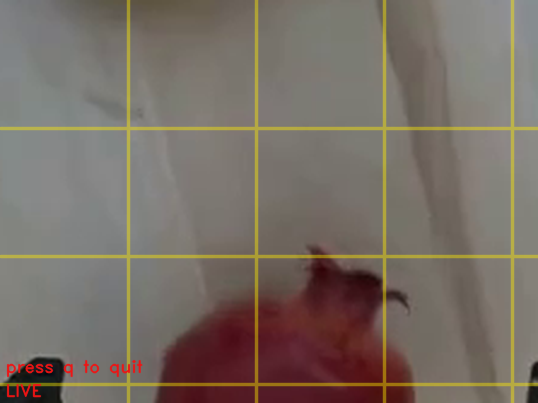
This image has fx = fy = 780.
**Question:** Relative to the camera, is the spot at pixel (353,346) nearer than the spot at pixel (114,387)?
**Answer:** Yes

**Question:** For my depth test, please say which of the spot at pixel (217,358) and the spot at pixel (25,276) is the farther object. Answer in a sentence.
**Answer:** Of the spot at pixel (217,358) and the spot at pixel (25,276), the one farther from the camera is the spot at pixel (25,276).

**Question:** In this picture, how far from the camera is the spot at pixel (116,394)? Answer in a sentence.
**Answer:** The distance between the camera and the spot at pixel (116,394) comes out to 6 in.

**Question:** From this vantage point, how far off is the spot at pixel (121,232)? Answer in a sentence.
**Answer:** The photo places the spot at pixel (121,232) at a depth of 6 in.

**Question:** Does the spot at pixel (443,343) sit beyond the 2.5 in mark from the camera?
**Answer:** Yes

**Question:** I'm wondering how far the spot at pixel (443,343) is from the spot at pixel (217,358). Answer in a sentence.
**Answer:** In the real scene, the spot at pixel (217,358) and the spot at pixel (443,343) are separated by 2 in, point to point.

